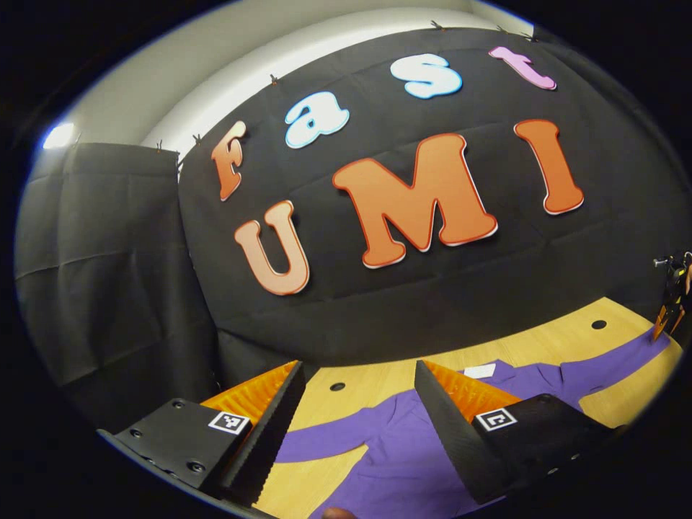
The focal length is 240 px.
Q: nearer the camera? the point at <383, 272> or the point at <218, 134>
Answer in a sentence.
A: Looking at the point at <383, 272> and the point at <218, 134>, what sits nearer the lens is the point at <383, 272>.
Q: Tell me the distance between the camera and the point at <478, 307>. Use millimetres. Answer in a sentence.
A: In camera coordinates, the point at <478, 307> has a depth of 592 millimeters.
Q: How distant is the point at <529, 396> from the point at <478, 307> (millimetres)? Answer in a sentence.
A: Going straight from the point at <478, 307> to the point at <529, 396> covers 355 millimeters.
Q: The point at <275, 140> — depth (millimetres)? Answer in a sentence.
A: The point at <275, 140> sits 704 millimeters from the camera.
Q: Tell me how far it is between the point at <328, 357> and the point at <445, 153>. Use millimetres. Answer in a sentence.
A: The point at <328, 357> and the point at <445, 153> sit about 903 millimeters from each other.
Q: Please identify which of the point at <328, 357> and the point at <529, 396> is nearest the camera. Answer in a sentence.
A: Depth-wise, of the point at <328, 357> and the point at <529, 396>, the nearer is the point at <529, 396>.
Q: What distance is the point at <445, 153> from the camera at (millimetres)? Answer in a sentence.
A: The point at <445, 153> appears at a camera distance of 501 millimeters.
